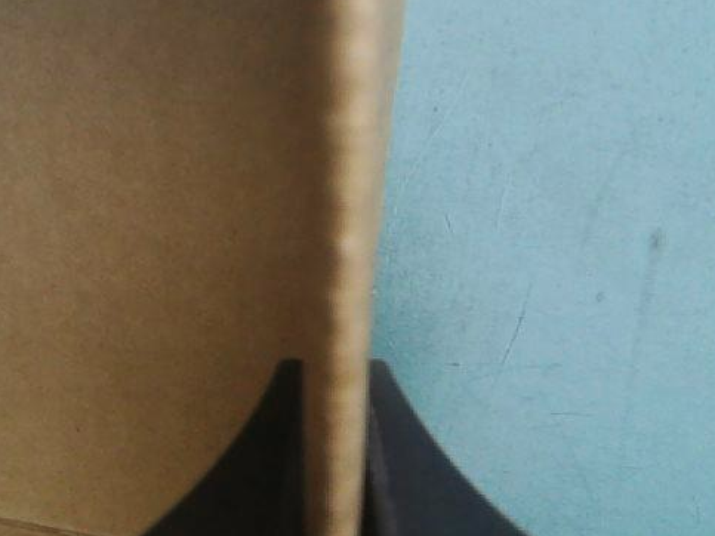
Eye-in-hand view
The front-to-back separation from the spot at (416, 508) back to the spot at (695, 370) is 26.1 cm.
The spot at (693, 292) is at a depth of 34.4 cm.
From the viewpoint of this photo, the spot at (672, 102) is 35.2 cm away.
